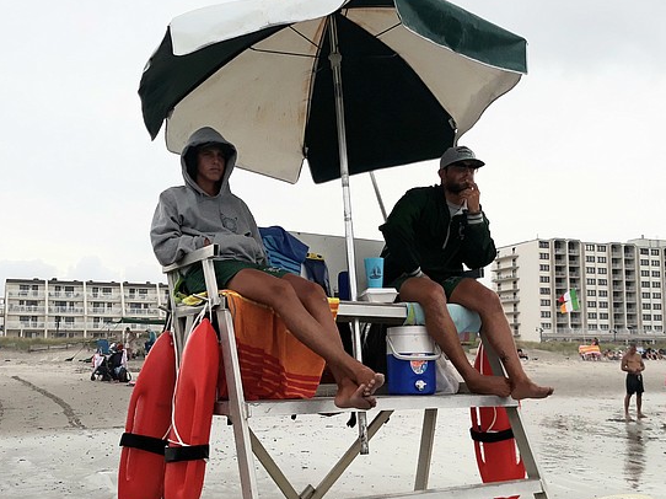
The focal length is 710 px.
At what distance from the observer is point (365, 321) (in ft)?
10.6

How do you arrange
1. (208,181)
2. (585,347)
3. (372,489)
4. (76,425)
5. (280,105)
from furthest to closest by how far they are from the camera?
(585,347), (76,425), (372,489), (280,105), (208,181)

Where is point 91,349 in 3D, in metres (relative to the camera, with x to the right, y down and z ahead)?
(-17.54, 7.33, 52.85)

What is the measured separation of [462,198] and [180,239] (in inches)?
53.9

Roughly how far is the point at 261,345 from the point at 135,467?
0.82 metres

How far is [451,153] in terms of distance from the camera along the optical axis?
3.42 metres

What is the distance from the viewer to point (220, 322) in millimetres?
2678

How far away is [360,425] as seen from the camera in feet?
10.4

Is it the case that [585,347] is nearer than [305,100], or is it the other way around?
[305,100]

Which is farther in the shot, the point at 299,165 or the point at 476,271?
the point at 299,165

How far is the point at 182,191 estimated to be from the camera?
135 inches

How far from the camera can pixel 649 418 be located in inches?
610

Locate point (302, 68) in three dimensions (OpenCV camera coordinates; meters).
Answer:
(-0.17, -1.05, 4.17)

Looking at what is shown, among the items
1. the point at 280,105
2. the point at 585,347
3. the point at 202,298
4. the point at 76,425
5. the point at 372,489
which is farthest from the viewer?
the point at 585,347

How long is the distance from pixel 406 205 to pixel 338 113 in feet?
2.36

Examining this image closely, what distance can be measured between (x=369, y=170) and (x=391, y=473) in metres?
4.65

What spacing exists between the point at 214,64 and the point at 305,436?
28.9 ft

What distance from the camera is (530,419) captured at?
1515 cm

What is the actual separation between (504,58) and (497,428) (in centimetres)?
180

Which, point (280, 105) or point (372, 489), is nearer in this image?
point (280, 105)

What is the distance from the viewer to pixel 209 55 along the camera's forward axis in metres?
3.61

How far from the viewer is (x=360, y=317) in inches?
120

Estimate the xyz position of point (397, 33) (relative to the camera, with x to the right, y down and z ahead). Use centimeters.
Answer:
(35, -118, 390)
